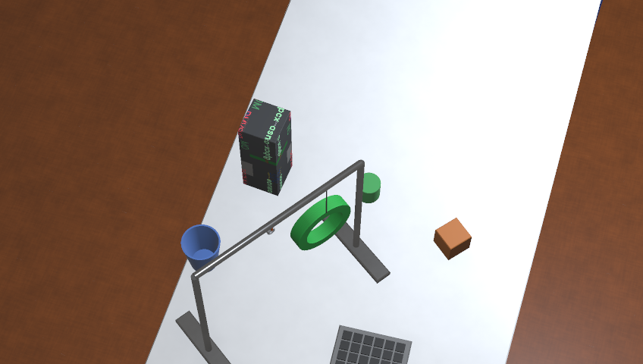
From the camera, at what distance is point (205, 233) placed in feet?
7.723

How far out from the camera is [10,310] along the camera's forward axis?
10.504 ft

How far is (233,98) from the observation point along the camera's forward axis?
3.491 meters

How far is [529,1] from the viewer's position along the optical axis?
266.3cm

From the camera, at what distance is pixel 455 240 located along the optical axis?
2356 millimetres

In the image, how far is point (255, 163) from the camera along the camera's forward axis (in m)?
2.372

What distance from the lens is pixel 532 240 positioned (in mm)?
2410

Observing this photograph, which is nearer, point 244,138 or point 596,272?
point 244,138

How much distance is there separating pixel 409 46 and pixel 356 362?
676mm

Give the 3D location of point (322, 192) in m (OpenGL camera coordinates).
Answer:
(0.002, -0.016, -2.096)

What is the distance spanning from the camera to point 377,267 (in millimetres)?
2369

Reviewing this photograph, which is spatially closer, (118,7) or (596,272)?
(596,272)

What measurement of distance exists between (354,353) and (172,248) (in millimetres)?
1093

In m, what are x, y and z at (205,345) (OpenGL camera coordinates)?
(-0.198, -0.280, -2.266)

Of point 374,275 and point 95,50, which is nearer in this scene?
point 374,275

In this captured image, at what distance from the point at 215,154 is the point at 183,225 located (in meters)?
0.218

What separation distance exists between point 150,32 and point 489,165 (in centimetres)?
140.7
